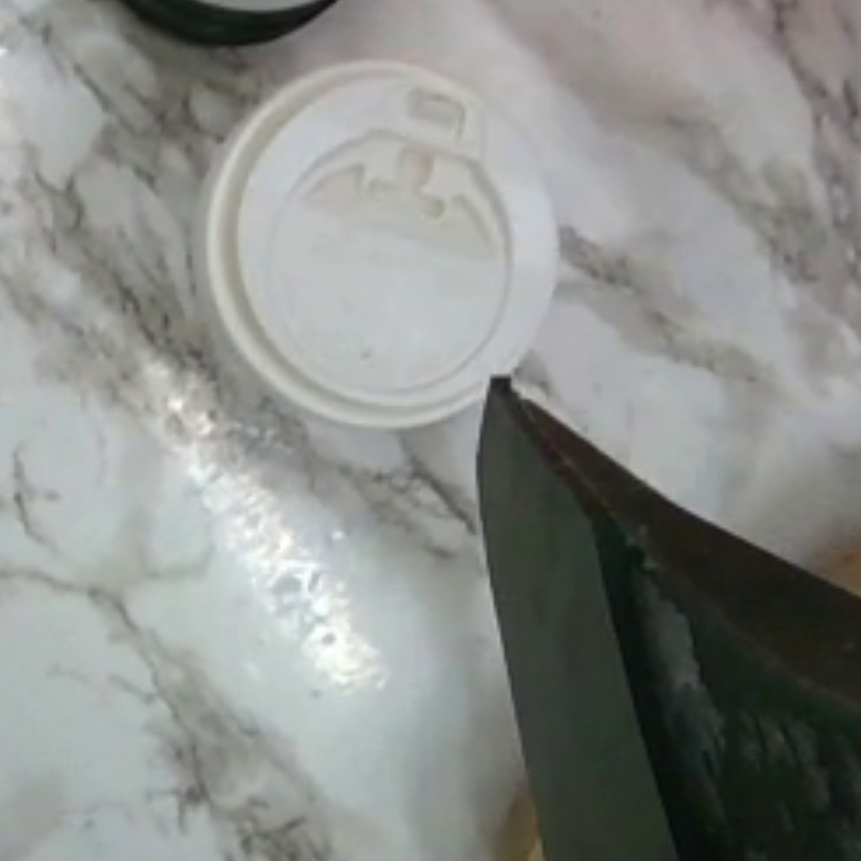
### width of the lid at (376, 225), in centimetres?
8.5 cm

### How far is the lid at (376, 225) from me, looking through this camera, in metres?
0.324 m

